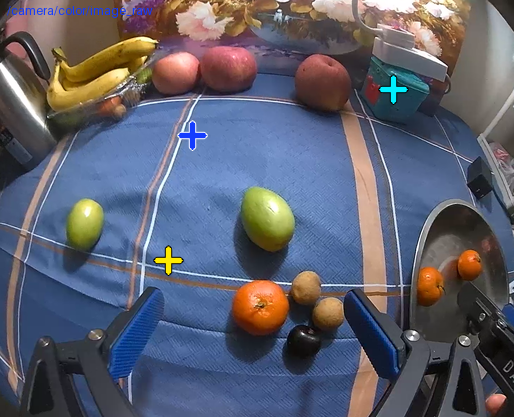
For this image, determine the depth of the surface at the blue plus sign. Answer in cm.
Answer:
Estimated at 23.1 cm.
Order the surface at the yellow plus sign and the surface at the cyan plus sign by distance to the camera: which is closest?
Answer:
The surface at the yellow plus sign is nearer the lens.
